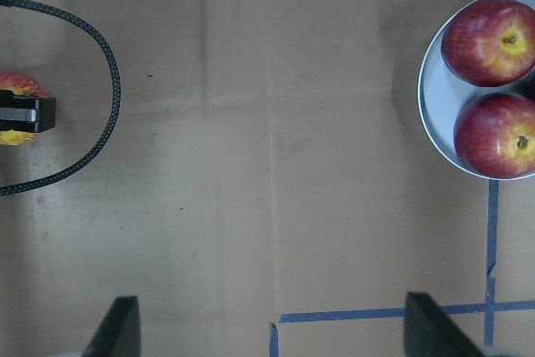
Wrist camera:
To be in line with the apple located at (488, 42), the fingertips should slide 7.7 inches to the right.
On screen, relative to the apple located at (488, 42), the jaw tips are lower.
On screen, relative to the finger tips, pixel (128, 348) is lower.
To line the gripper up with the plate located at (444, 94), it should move 7.5 inches to the right and 3.3 inches up.
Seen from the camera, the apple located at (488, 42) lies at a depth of 14.2 inches.
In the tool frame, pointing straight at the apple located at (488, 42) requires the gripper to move up.
